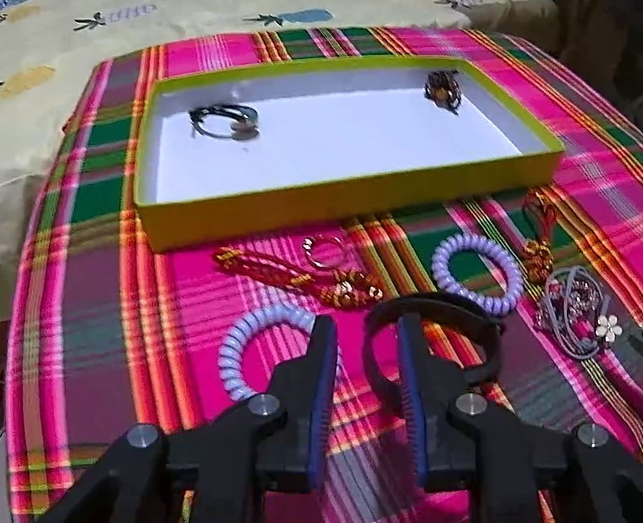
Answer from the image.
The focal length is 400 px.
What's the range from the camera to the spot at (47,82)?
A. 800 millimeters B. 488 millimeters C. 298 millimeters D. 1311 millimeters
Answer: B
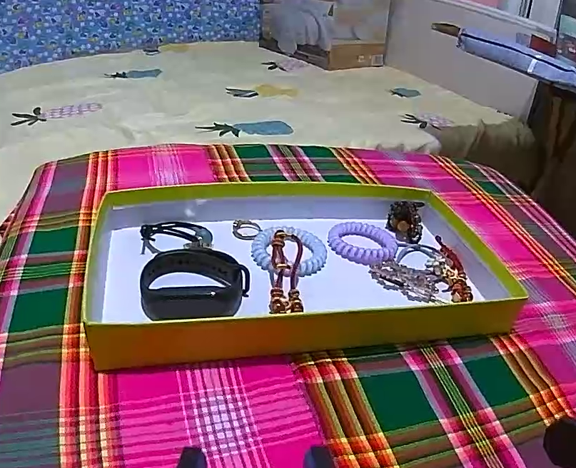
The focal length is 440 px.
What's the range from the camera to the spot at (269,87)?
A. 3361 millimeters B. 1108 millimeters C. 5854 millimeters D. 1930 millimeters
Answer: B
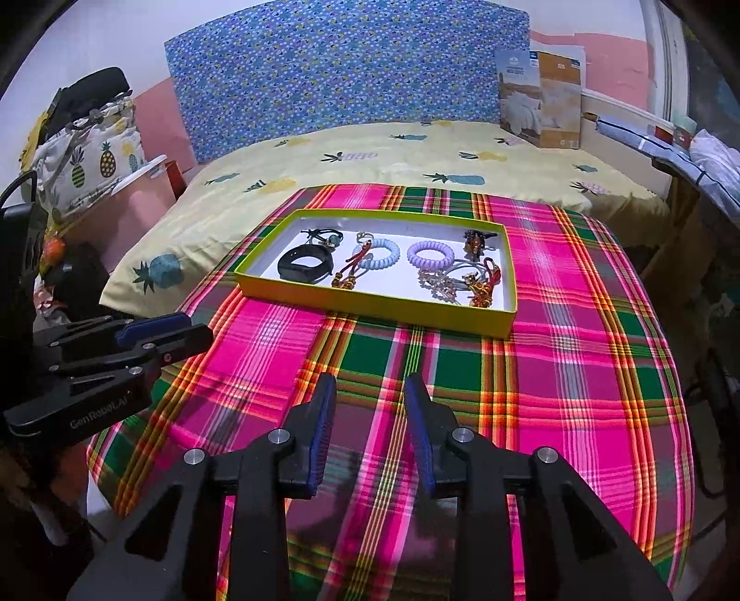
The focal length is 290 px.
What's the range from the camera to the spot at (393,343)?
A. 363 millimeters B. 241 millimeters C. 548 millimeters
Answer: B
